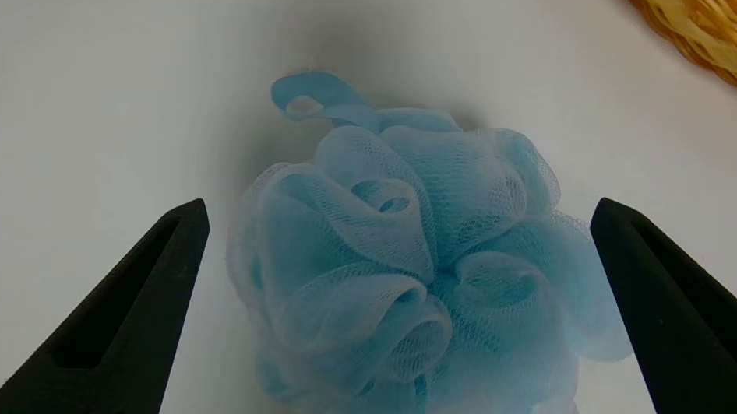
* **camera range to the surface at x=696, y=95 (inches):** 11
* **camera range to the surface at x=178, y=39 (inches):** 11
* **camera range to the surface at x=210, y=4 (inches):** 11
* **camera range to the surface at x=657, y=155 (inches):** 11
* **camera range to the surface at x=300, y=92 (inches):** 10
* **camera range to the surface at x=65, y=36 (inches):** 10
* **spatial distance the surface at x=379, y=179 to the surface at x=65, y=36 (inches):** 8
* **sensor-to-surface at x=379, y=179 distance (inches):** 6
